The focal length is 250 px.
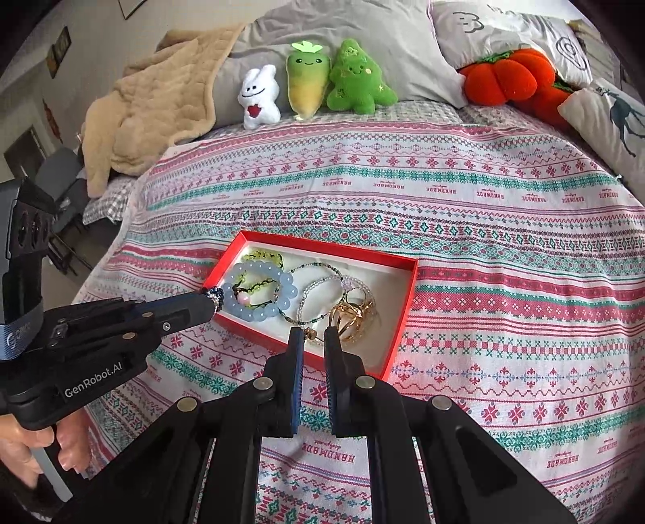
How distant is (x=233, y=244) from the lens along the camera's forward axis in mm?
257

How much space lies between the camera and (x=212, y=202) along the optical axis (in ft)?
1.390

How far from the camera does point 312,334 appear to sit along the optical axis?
0.638ft

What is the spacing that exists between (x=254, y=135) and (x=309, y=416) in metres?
0.519

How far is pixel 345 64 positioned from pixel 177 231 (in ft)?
1.732

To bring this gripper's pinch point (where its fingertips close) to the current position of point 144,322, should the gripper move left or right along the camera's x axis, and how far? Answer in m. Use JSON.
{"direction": "left", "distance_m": 0.076}

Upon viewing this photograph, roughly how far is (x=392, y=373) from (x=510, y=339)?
117 millimetres

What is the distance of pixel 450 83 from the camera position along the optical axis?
0.467m

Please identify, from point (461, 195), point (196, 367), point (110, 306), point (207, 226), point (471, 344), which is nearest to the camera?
point (110, 306)

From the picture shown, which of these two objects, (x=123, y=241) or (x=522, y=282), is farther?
(x=123, y=241)

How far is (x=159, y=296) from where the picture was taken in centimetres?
29.2

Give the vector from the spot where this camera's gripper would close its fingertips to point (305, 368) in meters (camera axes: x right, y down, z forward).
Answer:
(-0.010, 0.052, 0.087)

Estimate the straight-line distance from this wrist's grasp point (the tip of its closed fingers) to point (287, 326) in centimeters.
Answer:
8.0

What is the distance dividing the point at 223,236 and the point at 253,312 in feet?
0.542

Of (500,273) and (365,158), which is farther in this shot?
(365,158)

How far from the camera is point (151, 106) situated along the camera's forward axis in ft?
2.195

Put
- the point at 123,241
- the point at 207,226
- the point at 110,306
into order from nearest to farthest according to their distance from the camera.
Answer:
the point at 110,306, the point at 207,226, the point at 123,241

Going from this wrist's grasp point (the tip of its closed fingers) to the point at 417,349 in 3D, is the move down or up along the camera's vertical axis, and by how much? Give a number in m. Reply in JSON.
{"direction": "down", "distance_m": 0.031}

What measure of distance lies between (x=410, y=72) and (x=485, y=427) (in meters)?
0.745

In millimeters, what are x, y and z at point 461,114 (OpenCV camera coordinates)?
(430, -465, 525)

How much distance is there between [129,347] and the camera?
0.253 ft

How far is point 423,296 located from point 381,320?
0.069 metres

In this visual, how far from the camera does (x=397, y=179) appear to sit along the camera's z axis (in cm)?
32.4

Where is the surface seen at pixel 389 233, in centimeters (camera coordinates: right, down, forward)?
(8.4, -4.5, 27.3)

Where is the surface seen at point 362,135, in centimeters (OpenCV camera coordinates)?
(8.0, -23.3, 37.0)

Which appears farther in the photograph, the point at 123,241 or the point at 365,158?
the point at 123,241

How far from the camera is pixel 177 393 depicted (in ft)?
0.675
